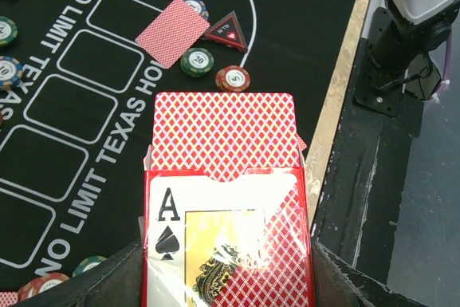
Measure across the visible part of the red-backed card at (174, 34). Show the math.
Physical span ~ 6.4 cm
Opposite edges: (157, 18), (188, 48)
Span in the image = sqrt((188 - 157)**2 + (48 - 18)**2) = 43 px
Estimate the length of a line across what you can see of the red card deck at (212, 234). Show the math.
Physical span ~ 6.1 cm
Opposite edges: (145, 235), (308, 234)
Span in the image = sqrt((308 - 145)**2 + (235 - 234)**2) = 163 px
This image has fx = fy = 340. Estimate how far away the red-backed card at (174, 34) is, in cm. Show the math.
Depth = focal length * physical span / span in the image = 340 * 6.4 / 43 = 50.6 cm
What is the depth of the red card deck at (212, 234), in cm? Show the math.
Depth = focal length * physical span / span in the image = 340 * 6.1 / 163 = 12.7 cm
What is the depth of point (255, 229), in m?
0.130
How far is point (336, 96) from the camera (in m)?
0.510
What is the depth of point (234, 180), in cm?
13.6
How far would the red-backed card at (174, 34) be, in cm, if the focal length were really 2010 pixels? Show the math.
Depth = focal length * physical span / span in the image = 2010 * 6.4 / 43 = 299.2 cm
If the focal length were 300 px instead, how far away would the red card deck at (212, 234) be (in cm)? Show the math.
Depth = focal length * physical span / span in the image = 300 * 6.1 / 163 = 11.2 cm
